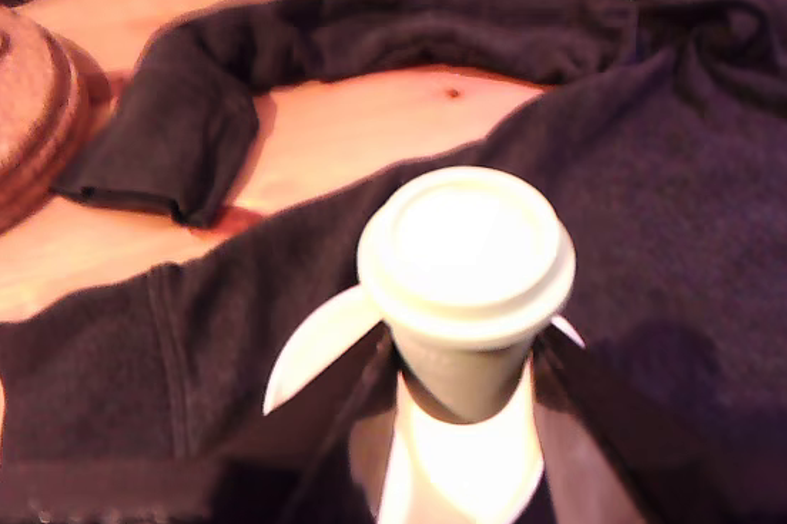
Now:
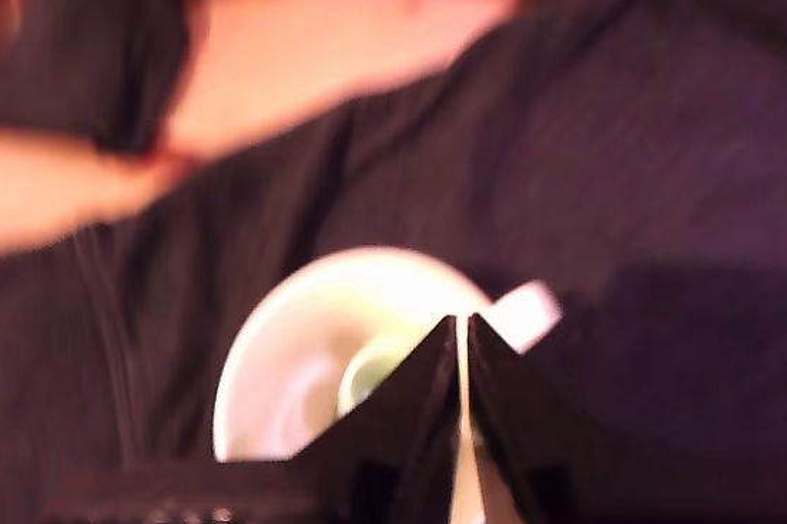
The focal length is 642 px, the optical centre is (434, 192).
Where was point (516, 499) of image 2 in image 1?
on the gripper
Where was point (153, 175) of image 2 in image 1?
[220, 238]
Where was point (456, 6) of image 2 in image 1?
[492, 96]
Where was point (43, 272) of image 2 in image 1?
[119, 312]
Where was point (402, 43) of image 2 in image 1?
[443, 127]
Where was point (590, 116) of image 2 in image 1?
[621, 182]
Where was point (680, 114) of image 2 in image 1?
[709, 179]
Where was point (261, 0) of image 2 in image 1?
[321, 97]
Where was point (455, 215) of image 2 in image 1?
hidden
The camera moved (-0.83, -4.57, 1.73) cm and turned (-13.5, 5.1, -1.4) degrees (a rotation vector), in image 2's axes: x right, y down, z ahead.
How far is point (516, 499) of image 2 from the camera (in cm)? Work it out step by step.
Match in image 1: it moves with the camera, so can't triangulate
Depth by eye ~ 7.7 cm
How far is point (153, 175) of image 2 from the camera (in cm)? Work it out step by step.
Match in image 1: (220, 238)
Lens distortion: small
Without the rotation = (220, 238) rotated by (13.5, -5.1, 1.4) degrees = (152, 78)
Shift in y = 78 - 175 = -97 px
Pixels from centre = 78 - 192 = -114 px
Depth = (focal length * move down - pixels from centre * move ahead) / shift = (642 * (-4.57) - (-114) * 1.73) / (-97) = (-2933.94 - (-197.22)) / (-97) = -2736.72 / (-97) = 28.2 cm
